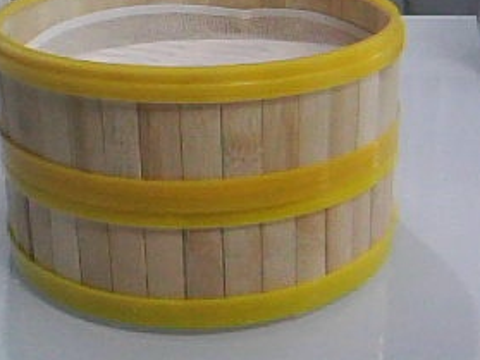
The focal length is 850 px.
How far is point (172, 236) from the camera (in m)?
0.38
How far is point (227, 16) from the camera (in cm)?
55.6
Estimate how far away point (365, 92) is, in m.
0.40
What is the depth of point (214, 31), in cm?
55.6
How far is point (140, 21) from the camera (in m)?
0.55
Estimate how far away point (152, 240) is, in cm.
38.5
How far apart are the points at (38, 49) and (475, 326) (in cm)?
28.9
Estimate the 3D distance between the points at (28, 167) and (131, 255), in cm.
6.6
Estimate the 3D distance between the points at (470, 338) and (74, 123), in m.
0.21
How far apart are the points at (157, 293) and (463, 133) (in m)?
0.33
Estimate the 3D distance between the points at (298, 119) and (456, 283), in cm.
13.7
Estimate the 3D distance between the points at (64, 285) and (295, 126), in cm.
13.8
